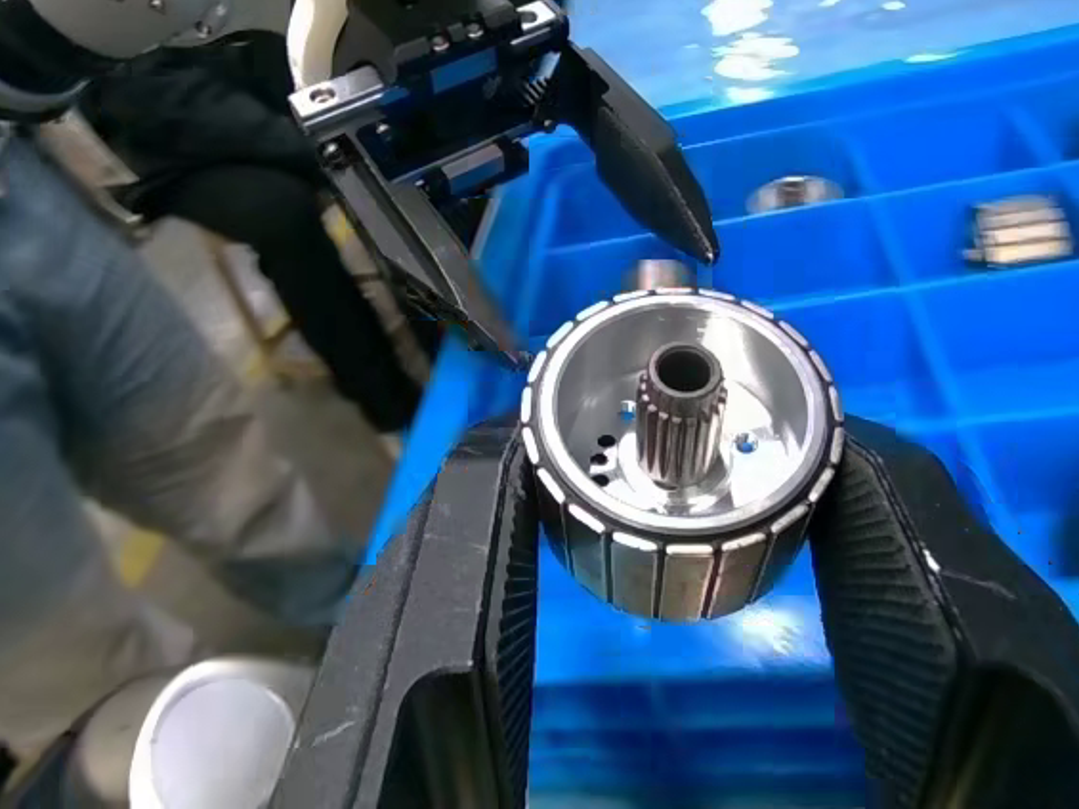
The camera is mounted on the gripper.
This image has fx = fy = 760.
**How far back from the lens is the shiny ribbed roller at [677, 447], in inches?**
Roughly 3 inches from the viewpoint.

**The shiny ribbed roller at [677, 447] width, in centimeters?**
I'd estimate 3 centimeters.

